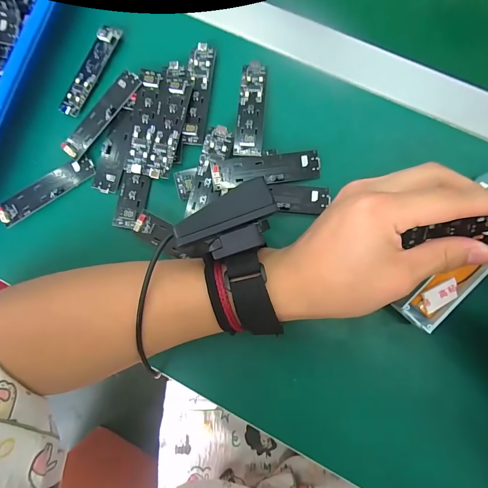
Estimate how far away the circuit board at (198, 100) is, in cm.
28.6
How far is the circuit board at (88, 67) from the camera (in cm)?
29.7
